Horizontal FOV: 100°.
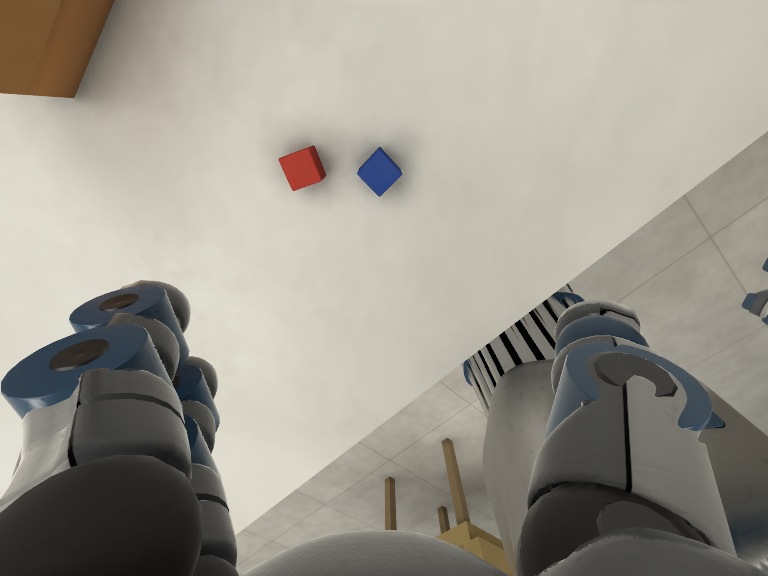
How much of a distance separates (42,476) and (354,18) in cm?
39.7

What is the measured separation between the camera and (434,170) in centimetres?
38.2

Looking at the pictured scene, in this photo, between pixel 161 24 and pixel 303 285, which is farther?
pixel 303 285

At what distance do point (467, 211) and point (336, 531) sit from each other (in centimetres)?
253.7

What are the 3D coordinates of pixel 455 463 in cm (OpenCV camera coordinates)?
(36.4, 89.2, 163.8)

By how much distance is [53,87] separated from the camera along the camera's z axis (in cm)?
31.5

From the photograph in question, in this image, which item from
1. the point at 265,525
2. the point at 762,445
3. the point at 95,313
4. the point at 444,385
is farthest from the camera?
the point at 265,525

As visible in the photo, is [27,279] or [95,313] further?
[27,279]

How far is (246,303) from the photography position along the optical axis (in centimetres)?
46.4

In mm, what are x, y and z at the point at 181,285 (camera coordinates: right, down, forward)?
(-283, -3, 450)

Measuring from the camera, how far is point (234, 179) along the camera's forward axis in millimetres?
385

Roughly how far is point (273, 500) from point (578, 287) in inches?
51.33

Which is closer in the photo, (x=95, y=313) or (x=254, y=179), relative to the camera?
(x=95, y=313)

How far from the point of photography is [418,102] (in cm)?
34.9

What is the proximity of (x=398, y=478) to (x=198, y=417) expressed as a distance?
7.009 ft

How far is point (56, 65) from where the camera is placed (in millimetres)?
302

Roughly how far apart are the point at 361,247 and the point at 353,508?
7.232 ft

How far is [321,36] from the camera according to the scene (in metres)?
0.322

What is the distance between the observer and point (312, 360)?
0.514 m

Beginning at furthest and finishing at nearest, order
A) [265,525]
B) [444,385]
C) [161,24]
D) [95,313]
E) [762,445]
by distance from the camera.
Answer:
[265,525] > [444,385] > [762,445] > [161,24] > [95,313]

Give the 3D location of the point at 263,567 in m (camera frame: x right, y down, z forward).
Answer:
(-0.013, 0.030, 0.034)

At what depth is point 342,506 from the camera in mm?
2052

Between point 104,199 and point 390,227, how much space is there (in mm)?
352
